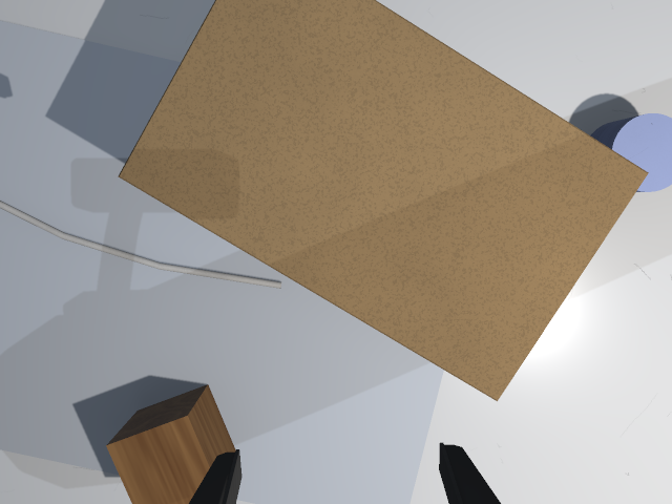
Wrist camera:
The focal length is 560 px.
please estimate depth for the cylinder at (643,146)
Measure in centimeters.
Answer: 30.2
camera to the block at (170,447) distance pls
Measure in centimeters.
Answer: 30.8
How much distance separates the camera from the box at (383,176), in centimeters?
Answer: 24.9
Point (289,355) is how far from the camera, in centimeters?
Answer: 35.2
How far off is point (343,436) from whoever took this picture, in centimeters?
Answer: 35.8
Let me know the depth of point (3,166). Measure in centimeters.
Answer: 33.8
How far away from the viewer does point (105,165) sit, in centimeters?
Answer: 33.8
